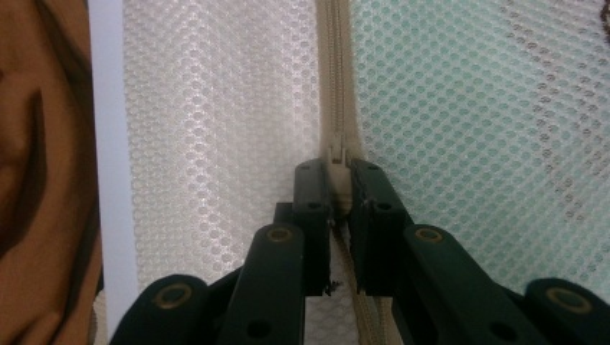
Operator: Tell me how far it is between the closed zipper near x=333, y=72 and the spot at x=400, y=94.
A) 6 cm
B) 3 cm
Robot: B
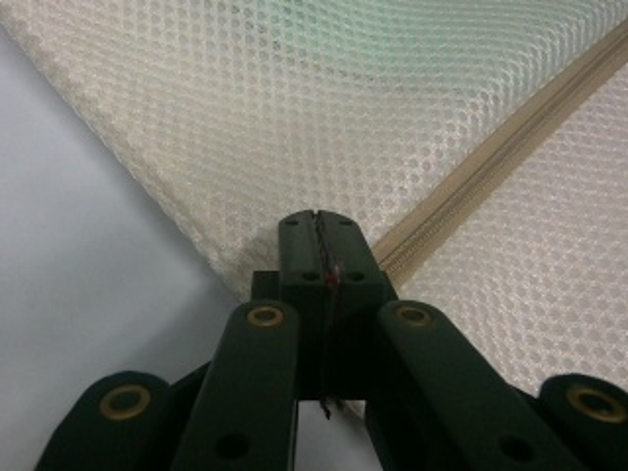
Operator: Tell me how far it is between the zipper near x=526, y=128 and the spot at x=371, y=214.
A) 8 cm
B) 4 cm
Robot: A
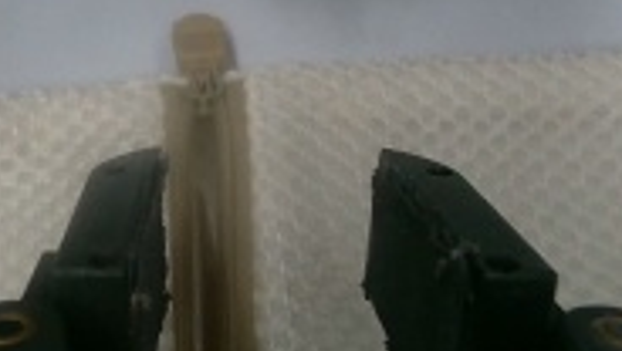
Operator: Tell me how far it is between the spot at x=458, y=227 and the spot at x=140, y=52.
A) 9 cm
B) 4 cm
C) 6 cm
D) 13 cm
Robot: A
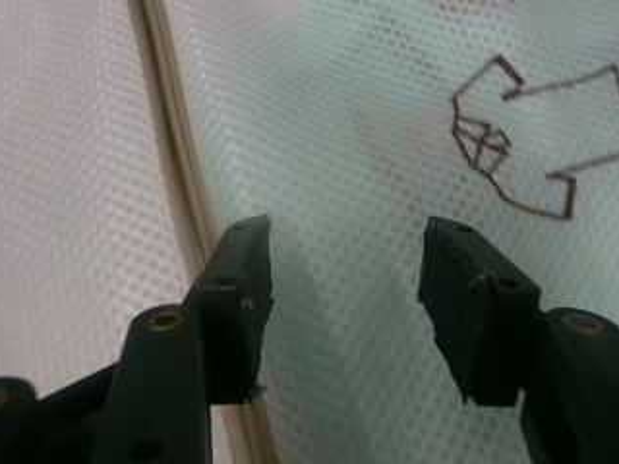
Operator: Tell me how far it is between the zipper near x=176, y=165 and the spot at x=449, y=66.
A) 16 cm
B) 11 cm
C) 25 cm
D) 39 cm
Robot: B
